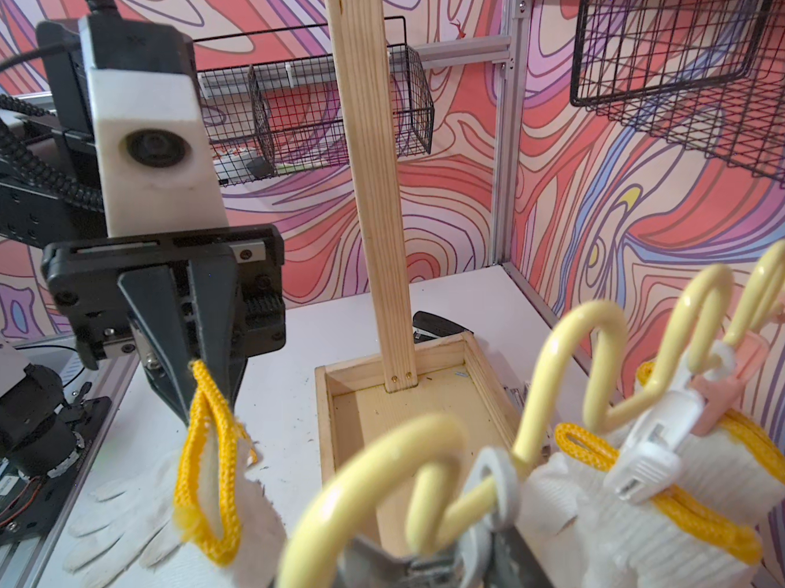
Is the white clip at (644, 472) on the gripper's line, within 50 mm?
a: Yes
b: No
Answer: b
Is the gripper going to be short of the white clip at (644, 472) even after moving 21 mm in the direction it points?
a: Yes
b: No
Answer: a
